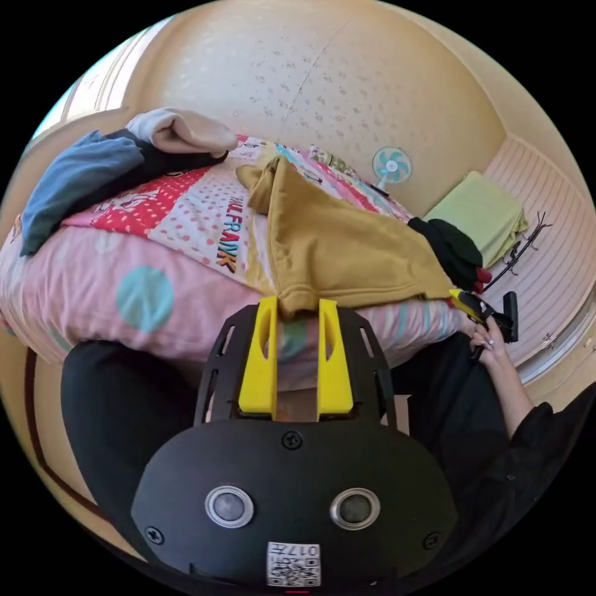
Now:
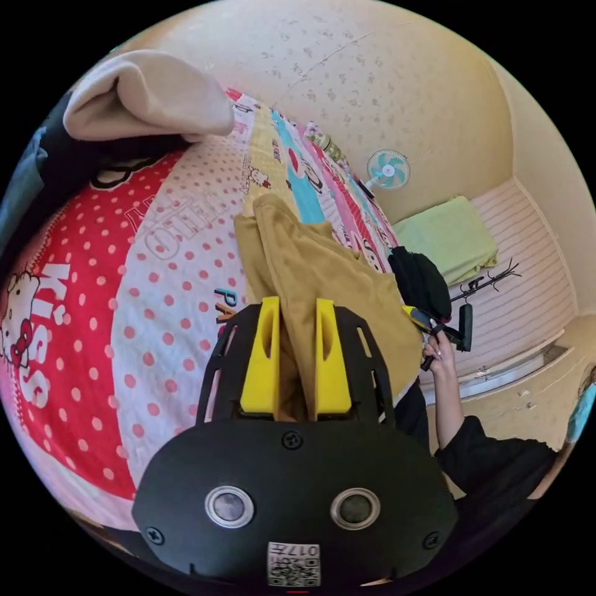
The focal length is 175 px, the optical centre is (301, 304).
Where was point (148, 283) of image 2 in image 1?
[198, 193]
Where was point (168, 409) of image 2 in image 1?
[191, 215]
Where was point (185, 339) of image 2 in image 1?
[210, 204]
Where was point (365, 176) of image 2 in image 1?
[375, 178]
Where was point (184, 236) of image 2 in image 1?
[217, 186]
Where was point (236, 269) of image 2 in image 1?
[244, 195]
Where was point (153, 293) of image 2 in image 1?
[200, 195]
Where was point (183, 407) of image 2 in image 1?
[199, 216]
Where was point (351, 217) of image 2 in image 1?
[354, 199]
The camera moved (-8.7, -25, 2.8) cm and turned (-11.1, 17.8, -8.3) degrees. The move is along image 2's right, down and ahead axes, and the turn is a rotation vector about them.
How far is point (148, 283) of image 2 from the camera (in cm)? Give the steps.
In image 1: (198, 193)
Lens distortion: too large to triangulate
Depth: about 11.1 cm
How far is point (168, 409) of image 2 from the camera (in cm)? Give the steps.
In image 1: (191, 215)
Lens distortion: too large to triangulate
Depth: about 8.8 cm
